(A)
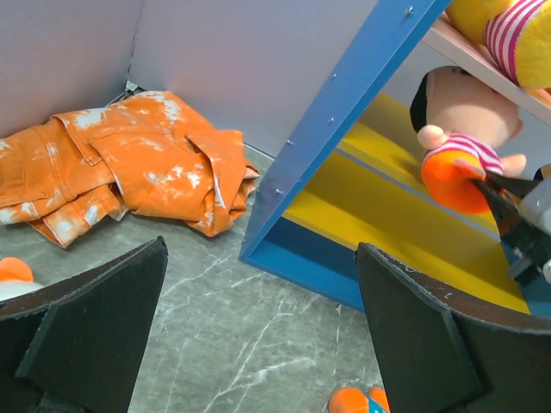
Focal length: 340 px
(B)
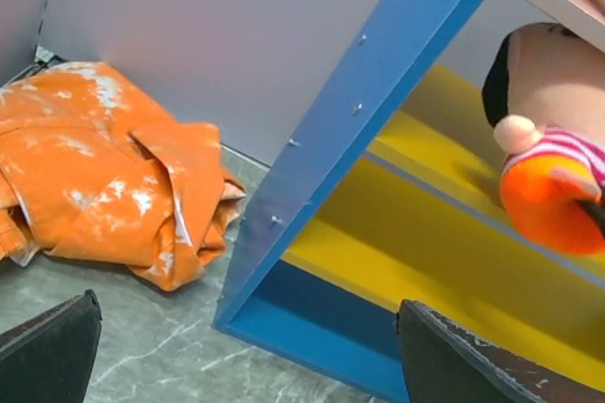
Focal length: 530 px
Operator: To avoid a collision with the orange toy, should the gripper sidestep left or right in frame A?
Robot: left
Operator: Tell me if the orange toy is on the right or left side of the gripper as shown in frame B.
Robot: right
